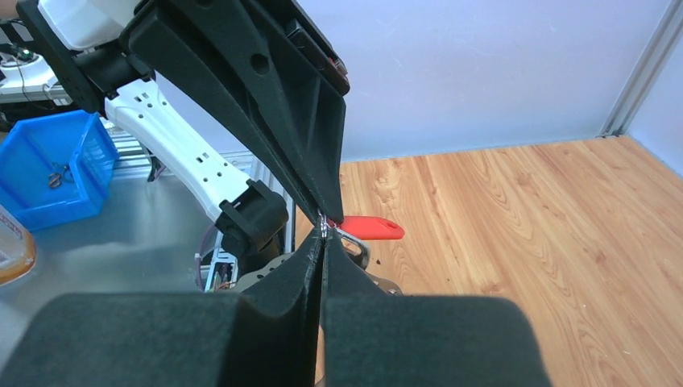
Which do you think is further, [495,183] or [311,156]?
[495,183]

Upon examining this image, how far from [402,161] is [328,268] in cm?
63.5

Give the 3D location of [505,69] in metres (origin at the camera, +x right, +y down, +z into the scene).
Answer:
(0.330, -0.240, 0.681)

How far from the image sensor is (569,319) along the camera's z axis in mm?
450

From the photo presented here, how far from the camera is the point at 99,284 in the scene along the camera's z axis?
21.03 inches

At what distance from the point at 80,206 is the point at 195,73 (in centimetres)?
61.7

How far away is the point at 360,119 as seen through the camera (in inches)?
28.98

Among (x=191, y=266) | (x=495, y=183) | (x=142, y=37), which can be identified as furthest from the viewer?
(x=495, y=183)

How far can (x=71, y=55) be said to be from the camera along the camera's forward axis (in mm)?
382

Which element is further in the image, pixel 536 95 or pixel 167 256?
pixel 536 95

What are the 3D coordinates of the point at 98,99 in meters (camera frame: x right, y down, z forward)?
(-0.286, -0.109, 0.409)

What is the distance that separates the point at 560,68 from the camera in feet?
2.252

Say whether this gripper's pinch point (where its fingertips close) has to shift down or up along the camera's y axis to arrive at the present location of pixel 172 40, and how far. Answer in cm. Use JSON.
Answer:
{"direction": "up", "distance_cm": 8.3}

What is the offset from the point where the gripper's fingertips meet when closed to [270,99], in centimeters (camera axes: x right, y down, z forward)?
(-2.4, -6.0, 0.5)

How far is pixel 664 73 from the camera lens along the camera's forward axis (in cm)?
66.3

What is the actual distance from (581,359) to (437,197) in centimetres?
31.2

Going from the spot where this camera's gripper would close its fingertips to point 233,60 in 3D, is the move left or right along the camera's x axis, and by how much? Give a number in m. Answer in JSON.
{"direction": "left", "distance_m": 0.039}

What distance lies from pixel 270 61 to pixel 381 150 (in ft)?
2.143

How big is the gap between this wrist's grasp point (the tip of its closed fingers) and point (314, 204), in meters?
0.023

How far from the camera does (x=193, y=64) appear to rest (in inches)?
5.92

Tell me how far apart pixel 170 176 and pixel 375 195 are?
1.405ft

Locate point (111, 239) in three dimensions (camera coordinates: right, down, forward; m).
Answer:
(-0.398, 0.084, 0.603)

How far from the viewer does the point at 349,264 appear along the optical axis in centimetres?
10.2

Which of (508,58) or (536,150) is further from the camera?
(536,150)

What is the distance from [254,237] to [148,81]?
243 millimetres

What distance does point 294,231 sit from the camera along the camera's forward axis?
22.94 inches

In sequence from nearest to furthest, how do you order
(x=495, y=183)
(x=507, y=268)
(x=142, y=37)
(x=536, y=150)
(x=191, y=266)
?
(x=142, y=37)
(x=507, y=268)
(x=191, y=266)
(x=495, y=183)
(x=536, y=150)
